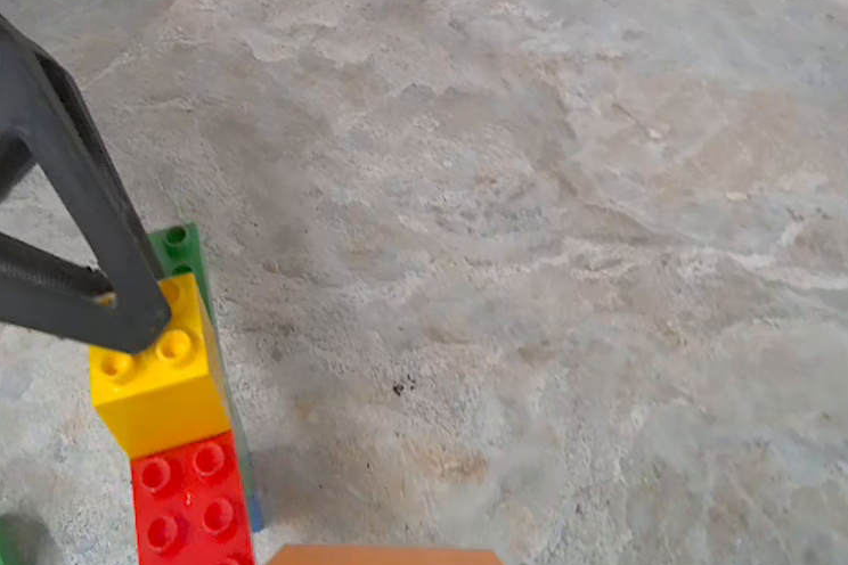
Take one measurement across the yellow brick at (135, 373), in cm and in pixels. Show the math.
Actual span ≈ 3.4 cm
Endpoints: (91, 387), (213, 350)
Span in pixels = √((213 − 91)² + (387 − 350)²) = 127 px
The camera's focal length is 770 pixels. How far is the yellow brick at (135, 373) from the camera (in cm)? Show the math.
Depth = focal length × actual span / span in pixels = 770 × 3.4 / 127 = 20.6 cm
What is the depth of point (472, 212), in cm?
41.8
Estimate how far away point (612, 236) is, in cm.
40.8
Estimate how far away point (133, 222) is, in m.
0.210
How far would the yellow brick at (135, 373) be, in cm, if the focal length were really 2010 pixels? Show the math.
Depth = focal length × actual span / span in pixels = 2010 × 3.4 / 127 = 53.8 cm
